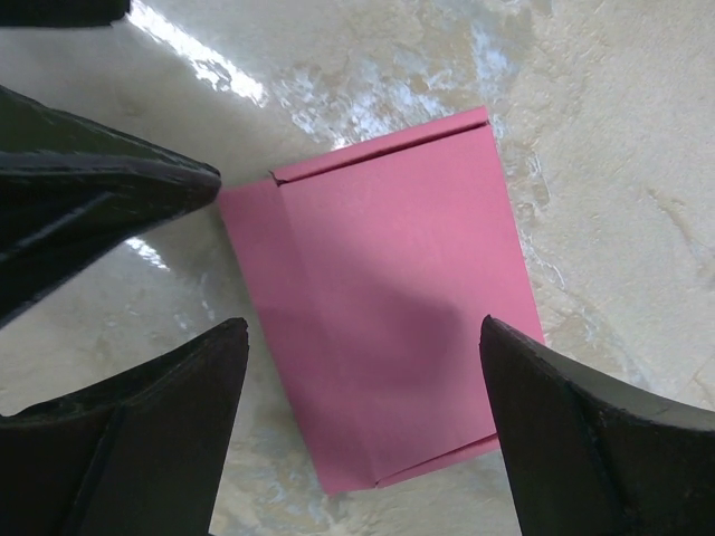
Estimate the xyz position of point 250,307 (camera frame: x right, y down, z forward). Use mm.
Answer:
(-48, 14, 184)

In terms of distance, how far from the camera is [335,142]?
0.586ft

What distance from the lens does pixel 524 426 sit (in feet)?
0.348

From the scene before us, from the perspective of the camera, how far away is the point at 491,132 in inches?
6.31

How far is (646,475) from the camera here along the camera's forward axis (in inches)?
2.37

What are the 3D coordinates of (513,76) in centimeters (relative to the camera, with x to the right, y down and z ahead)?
(6.2, -8.3, 18.3)

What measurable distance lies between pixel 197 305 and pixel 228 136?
6.9 cm

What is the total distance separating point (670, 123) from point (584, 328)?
100 millimetres

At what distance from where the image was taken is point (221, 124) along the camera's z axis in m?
0.173

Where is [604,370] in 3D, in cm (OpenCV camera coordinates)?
(11.3, 4.5, 20.7)

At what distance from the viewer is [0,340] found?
17.4cm

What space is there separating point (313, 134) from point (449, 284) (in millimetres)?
81

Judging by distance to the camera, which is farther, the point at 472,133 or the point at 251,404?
the point at 251,404

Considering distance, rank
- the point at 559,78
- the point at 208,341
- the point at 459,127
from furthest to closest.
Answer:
the point at 559,78 > the point at 459,127 > the point at 208,341

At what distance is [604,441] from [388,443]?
0.111 metres

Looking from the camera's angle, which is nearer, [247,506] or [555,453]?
[555,453]

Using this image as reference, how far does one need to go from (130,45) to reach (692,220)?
0.826 ft

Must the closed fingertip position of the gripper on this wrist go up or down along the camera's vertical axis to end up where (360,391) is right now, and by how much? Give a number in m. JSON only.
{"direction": "down", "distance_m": 0.026}

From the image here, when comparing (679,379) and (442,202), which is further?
(679,379)

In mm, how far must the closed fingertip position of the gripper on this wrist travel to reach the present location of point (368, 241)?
31

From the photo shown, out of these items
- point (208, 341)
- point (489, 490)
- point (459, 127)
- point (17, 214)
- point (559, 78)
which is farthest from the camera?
point (489, 490)

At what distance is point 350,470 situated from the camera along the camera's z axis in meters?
0.172

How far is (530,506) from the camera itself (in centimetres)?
10.3

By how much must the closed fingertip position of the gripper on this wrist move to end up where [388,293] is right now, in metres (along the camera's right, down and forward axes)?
(0.009, -0.011, 0.012)

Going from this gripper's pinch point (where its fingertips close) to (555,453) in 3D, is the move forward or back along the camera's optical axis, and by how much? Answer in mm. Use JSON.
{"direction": "back", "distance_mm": 61}

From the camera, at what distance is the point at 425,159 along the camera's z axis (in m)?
0.157
